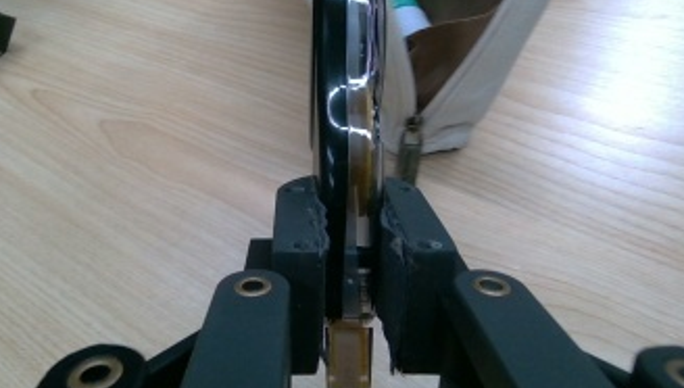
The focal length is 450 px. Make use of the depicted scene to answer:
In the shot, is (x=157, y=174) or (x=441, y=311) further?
(x=157, y=174)

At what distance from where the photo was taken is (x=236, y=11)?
294 millimetres

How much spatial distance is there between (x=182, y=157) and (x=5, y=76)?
14.7 centimetres

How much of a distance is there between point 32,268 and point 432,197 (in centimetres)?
16.5

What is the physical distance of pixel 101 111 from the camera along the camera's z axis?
0.233 meters

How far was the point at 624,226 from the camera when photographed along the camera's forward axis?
18.2 centimetres

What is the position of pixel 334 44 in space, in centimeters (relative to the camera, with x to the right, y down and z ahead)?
(-0.1, -2.7, 8.3)

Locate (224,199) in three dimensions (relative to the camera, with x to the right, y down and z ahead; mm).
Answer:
(-51, 2, 193)

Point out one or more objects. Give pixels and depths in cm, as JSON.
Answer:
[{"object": "pouch", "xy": [472, 63], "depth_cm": 16.9}]

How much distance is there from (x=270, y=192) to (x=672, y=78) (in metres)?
0.209

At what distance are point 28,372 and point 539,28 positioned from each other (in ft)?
0.978

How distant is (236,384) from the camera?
5.1 cm

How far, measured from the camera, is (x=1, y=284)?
0.168 meters

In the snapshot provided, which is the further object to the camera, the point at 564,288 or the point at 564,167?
the point at 564,167

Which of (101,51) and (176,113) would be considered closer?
(176,113)

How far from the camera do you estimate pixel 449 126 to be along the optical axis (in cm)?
19.2

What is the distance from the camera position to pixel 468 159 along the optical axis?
0.673ft

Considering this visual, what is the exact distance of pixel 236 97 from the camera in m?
0.237
